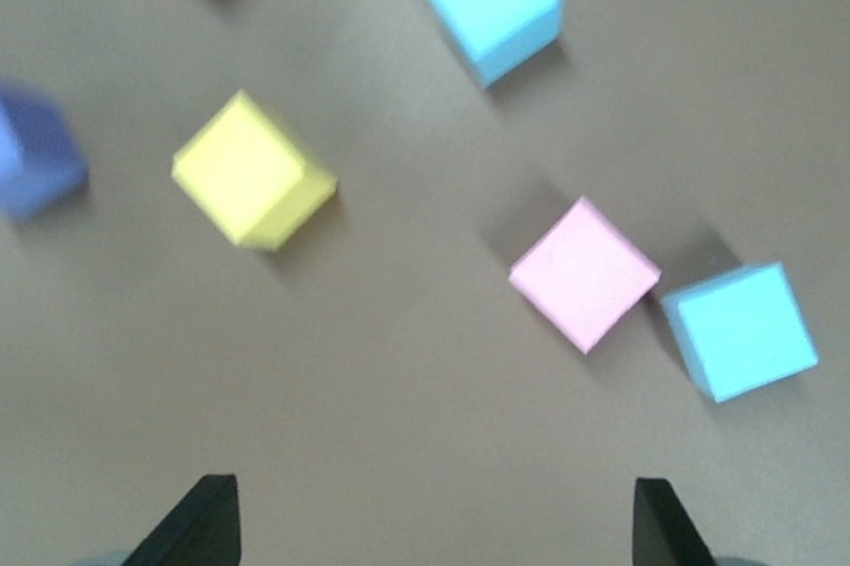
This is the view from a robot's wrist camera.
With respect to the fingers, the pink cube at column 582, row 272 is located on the right.
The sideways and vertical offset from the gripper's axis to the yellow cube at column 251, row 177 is 124 millimetres to the left and 92 millimetres up.
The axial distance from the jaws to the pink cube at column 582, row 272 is 220 millimetres.
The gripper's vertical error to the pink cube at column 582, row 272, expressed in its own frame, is 37 millimetres up.
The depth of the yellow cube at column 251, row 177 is 398 millimetres.
